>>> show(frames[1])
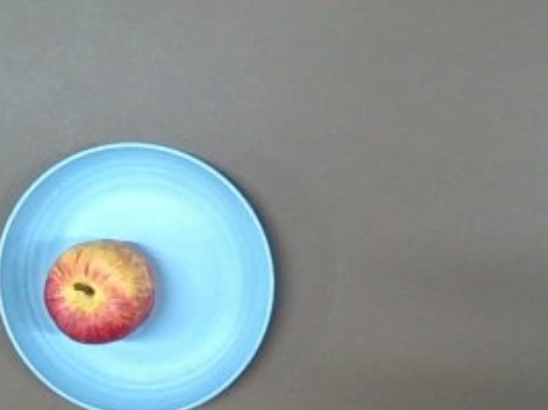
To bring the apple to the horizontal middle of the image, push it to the right.
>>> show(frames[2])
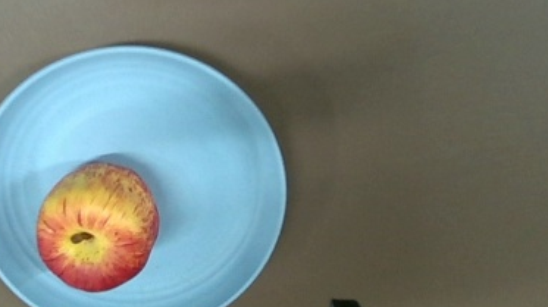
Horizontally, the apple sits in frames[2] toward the left.
